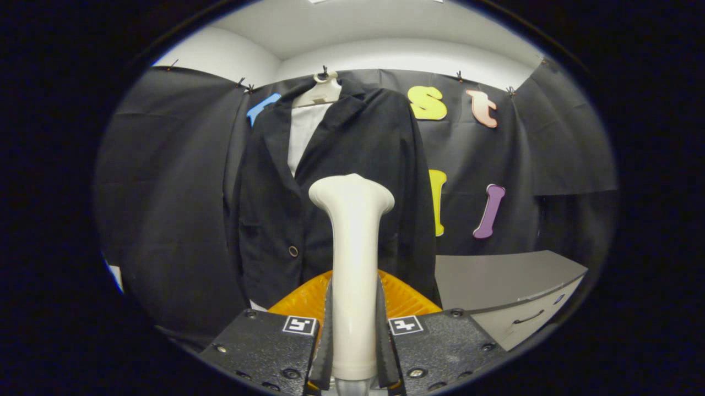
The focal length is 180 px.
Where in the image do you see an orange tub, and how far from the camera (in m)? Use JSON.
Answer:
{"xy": [405, 297], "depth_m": 0.093}

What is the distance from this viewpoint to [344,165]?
313 millimetres

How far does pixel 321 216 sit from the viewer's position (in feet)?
1.00

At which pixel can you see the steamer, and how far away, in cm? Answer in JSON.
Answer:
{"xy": [352, 258], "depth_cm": 11.7}

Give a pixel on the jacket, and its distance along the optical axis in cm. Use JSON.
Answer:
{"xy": [345, 145], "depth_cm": 31.4}

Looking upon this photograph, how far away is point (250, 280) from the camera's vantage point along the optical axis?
302 mm

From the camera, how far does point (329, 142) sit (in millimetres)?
315

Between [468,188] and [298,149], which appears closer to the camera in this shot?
[298,149]

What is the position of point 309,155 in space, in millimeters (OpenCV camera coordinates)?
(-92, -98, 320)

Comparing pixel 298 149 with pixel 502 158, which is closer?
pixel 298 149

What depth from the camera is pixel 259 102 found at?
846 mm

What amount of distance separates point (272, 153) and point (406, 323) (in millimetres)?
378

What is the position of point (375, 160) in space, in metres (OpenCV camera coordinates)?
(0.032, -0.081, 0.307)

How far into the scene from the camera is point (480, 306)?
0.682ft

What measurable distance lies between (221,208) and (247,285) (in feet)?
2.22

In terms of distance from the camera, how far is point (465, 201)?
68.2cm

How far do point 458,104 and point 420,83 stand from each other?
23.8 cm

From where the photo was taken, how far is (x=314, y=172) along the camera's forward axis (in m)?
0.32

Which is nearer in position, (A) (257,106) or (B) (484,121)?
(B) (484,121)

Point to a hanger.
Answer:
[319, 91]

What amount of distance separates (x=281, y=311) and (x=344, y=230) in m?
0.08
